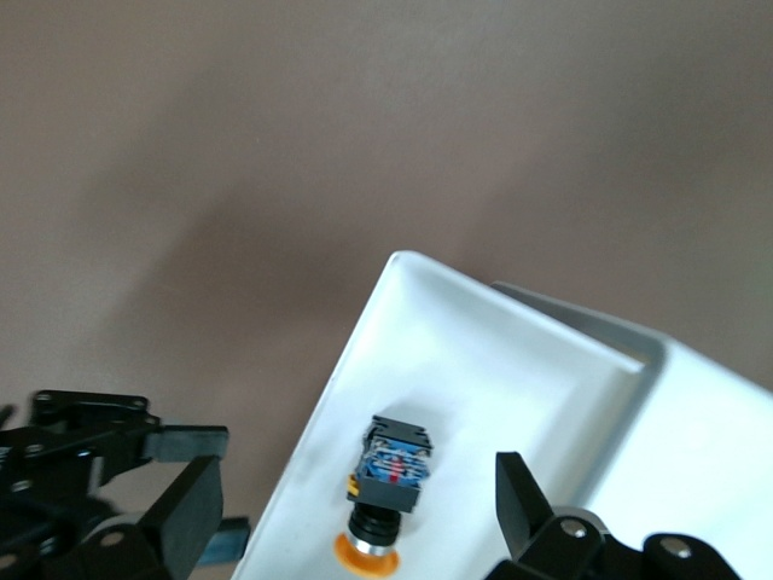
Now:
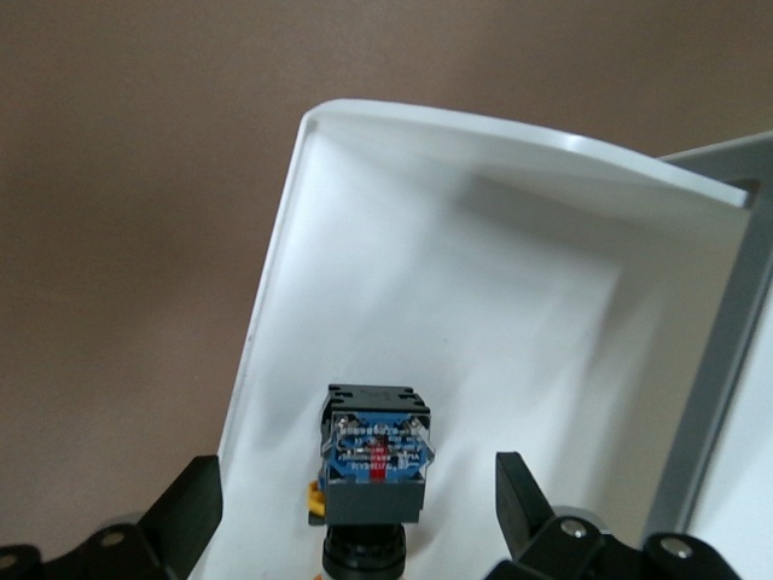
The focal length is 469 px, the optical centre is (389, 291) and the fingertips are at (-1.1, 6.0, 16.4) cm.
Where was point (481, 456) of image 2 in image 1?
[460, 480]
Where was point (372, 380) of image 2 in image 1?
[401, 418]
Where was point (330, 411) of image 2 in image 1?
[372, 435]
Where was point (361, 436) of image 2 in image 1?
[388, 454]
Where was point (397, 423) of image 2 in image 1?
[412, 451]
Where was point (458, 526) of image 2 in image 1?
[436, 523]
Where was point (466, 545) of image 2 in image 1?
[440, 536]
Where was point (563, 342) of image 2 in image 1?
[529, 419]
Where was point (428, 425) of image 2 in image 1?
[430, 456]
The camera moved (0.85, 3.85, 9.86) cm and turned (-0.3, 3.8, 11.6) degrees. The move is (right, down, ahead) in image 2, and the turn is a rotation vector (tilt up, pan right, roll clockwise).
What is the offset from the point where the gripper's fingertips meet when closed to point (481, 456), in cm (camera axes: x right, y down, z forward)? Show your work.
In image 1: (460, 480)
Lens distortion: small
Corrected for the turn = (460, 480) rotated by (0.3, -3.8, -11.6) degrees = (464, 460)
Disparity in x = 464 − 481 = -17 px
Pixels from centre = 464 − 389 = 75 px
Depth = (focal length × move right − pixels from centre × move ahead) / disparity = (469 × 0.85 − 75 × 9.86) / (-17) = (398.65 − 739.5) / (-17) = -340.85 / (-17) = 20.1 cm
Right of the camera = (x − centre x) × depth / focal length = (481 − 389) × 20.1 / 469 = 3.9 cm
Down from the camera = (y − centre y) × depth / focal length = (456 − 291) × 20.1 / 469 = 7.1 cm
Offset = (right, down, depth) − fingertips = (3.9, 7.1, 20.1) − (-1.1, 6.0, 16.4) = (5.0, 1.1, 3.7) cm
Between the fingers? no
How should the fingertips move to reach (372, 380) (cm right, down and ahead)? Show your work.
In image 1: (401, 418)
Lens distortion: small
Corrected for the turn = (401, 418) rotated by (0.3, -3.8, -11.6) degrees = (395, 413)
Disparity in y = 413 − 380 = 33 px
Pixels from centre = 413 − 291 = 122 px
Depth = (focal length × move down − pixels from centre × move ahead) / disparity = (469 × 3.85 − 122 × 9.86) / 33 = (1805.65 − 1202.92) / 33 = 602.73 / 33 = 18.3 cm
Right of the camera = (x − centre x) × depth / focal length = (372 − 389) × 18.3 / 469 = -0.7 cm
Down from the camera = (y − centre y) × depth / focal length = (380 − 291) × 18.3 / 469 = 3.5 cm
Offset = (right, down, depth) − fingertips = (-0.7, 3.5, 18.3) − (-1.1, 6.0, 16.4) = (0.4, -2.5, 1.9) cm
Between the fingers? no
